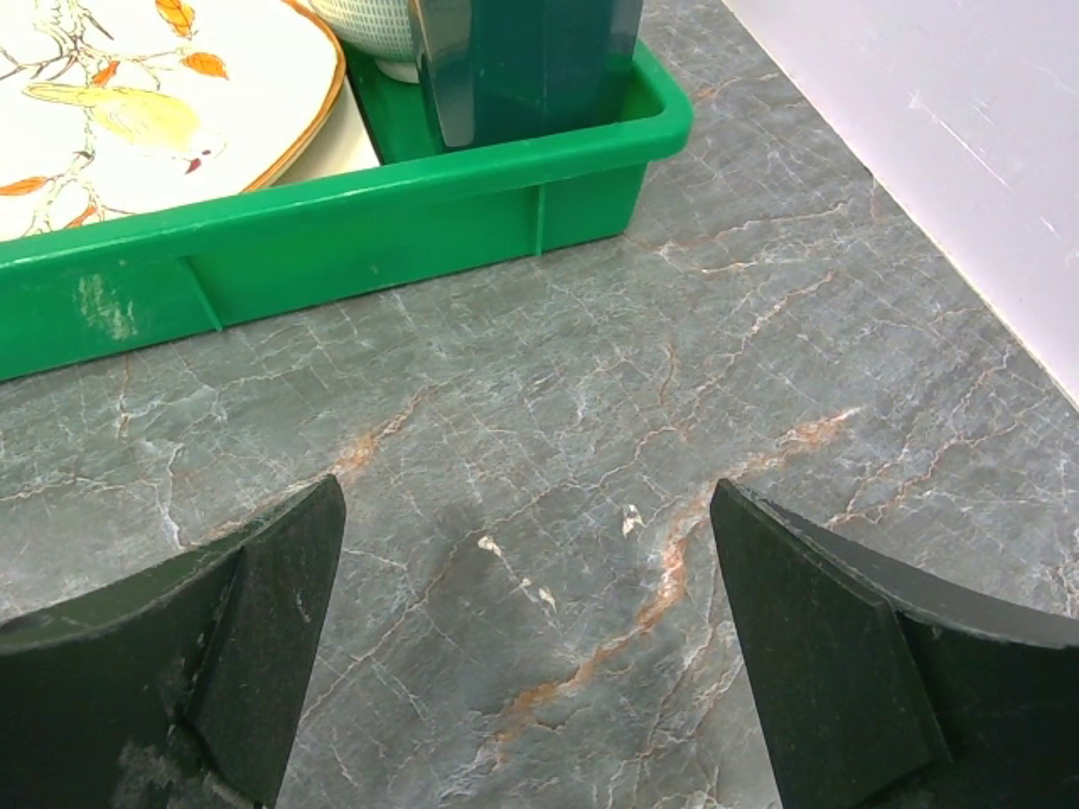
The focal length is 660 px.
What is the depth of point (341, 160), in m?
0.276
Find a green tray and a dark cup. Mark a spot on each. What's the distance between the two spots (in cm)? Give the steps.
Green tray: pixel (110, 287), depth ≈ 21.0 cm
Dark cup: pixel (511, 68), depth ≈ 21.8 cm
Offset in the image plane ≈ 14.9 cm
Depth offset = 21.8 - 21.0 = 0.8 cm
Straight-line distance = sqrt(offset in the image plane^2 + depth offset^2) = sqrt(14.9^2 + 0.8^2) = 14.9 cm
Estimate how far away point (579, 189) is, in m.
0.248
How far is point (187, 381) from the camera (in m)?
0.239
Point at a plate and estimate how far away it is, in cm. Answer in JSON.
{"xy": [144, 105], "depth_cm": 28.6}
